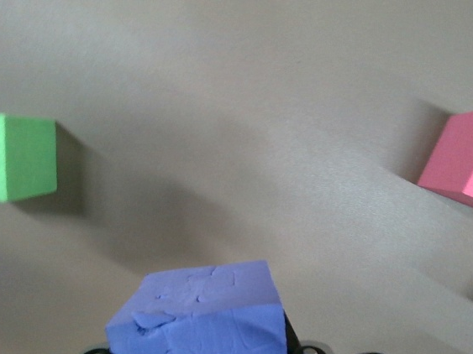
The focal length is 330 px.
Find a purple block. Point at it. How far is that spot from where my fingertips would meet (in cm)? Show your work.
Where the fingertips would meet: at (211, 320), depth ≈ 16.4 cm
Purple block: at (198, 335), depth ≈ 11.2 cm
Ahead = object depth - fingertip depth = 11.2 - 16.4 = -5.2 cm
Right of the fingertips ≈ -0.1 cm
Down from the fingertips ≈ -1.4 cm
Distance = sqrt(ahead^2 + right^2 + down^2) = sqrt((-5.2)^2 + (-0.1)^2 + (-1.4)^2) = 5.4 cm
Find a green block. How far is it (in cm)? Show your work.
Position in the image: (7, 150)
Edges: (9, 116), (9, 200)
Size in the image = 200 - 116 = 84 px
Actual size ≈ 5.8 cm
Distance = focal length * actual size / size in the image = 330 * 5.8 / 84 = 22.8 cm
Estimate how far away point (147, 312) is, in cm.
11.7
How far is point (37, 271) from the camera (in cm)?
29.2
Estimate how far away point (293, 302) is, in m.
0.283
